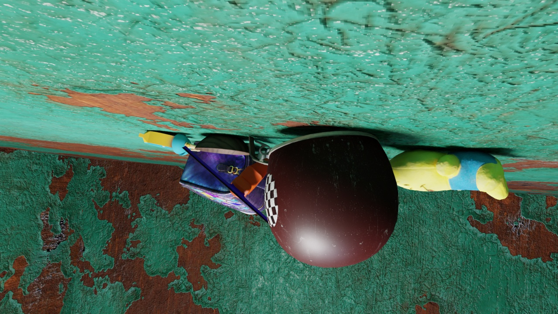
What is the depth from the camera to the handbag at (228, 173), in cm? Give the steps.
Opposite edges: (180, 176), (264, 208)
Real size across the view: about 22.8 cm
Size in the image = sqrt((264 - 180)^2 + (208 - 176)^2) = 90 px
Focal length: about 400 px
Distance from the camera = focal length * real size / size in the image = 400 * 22.8 / 90 = 101.3 cm
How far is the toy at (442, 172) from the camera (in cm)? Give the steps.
Opposite edges: (391, 165), (505, 177)
Real size across the view: about 21.4 cm
Size in the image = sqrt((505 - 391)^2 + (177 - 165)^2) = 115 px
Distance from the camera = focal length * real size / size in the image = 400 * 21.4 / 115 = 74.4 cm
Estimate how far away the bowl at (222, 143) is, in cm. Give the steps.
Opposite edges: (196, 144), (248, 150)
Real size across the view: about 11.0 cm
Size in the image = sqrt((248 - 196)^2 + (150 - 144)^2) = 52 px
Distance from the camera = focal length * real size / size in the image = 400 * 11.0 / 52 = 84.6 cm
